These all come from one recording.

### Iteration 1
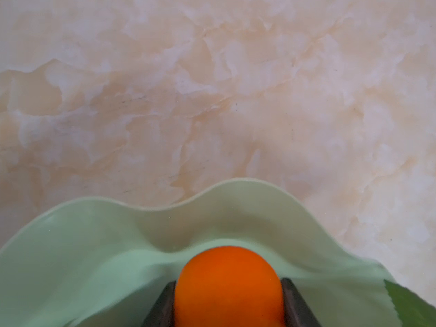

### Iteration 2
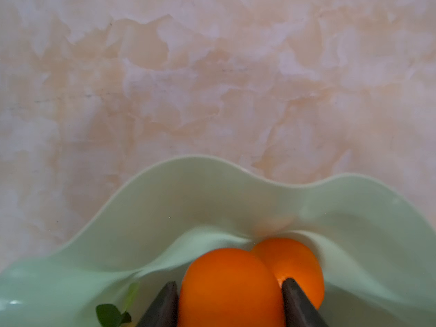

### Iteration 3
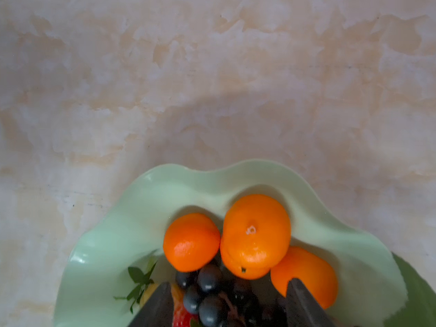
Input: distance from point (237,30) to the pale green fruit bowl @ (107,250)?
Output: Approximately 196 millimeters.
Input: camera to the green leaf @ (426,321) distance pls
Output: 92 millimeters.
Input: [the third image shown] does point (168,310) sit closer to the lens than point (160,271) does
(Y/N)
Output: Y
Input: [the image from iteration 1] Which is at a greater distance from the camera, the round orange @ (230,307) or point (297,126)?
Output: Point (297,126) is further.
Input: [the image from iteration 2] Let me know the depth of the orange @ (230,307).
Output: The camera is 74 millimeters from the orange @ (230,307).
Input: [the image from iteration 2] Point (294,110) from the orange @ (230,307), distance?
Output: Estimated: 108 millimeters.
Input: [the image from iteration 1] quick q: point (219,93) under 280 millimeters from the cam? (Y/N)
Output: Y
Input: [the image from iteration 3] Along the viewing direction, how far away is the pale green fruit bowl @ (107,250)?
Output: The depth is 170 millimeters.
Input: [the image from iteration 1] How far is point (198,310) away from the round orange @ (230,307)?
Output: It comes to 10 millimeters.
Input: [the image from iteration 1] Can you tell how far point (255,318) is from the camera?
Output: I'd say 75 millimeters.
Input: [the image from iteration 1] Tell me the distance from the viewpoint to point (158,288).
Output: 147 millimeters from the camera.
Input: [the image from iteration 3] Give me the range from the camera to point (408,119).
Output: 172 millimeters from the camera.
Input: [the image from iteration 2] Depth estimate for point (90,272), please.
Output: Somewhere near 100 millimeters.
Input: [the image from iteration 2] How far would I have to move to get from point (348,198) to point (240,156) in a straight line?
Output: Straight line: 69 millimeters.
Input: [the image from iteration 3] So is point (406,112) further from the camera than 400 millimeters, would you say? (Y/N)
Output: N
